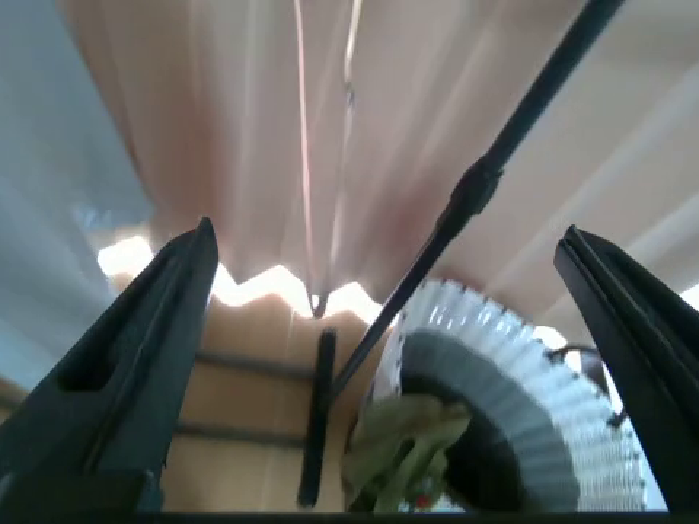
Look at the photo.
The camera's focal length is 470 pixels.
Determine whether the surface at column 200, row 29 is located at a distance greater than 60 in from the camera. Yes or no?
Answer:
no
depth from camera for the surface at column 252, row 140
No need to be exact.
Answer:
Roughly 78 cm from the viewpoint.
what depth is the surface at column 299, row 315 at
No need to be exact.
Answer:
Roughly 114 cm.
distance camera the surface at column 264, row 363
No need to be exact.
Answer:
106 cm.
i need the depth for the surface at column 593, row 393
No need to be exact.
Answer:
Somewhere near 76 cm.
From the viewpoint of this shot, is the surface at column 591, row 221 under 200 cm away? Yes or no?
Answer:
yes
